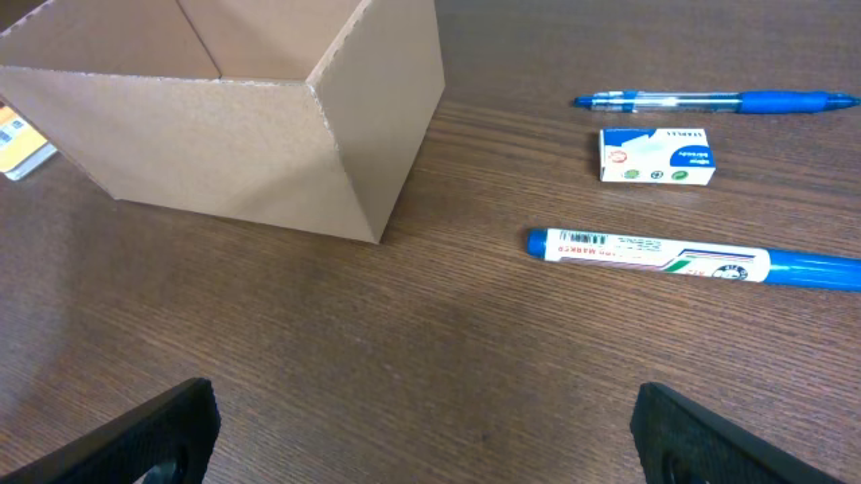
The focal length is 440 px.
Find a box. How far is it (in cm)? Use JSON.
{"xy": [234, 108], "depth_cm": 16.9}
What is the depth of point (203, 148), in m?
0.200
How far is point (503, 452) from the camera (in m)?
0.174
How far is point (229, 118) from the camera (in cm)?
17.5
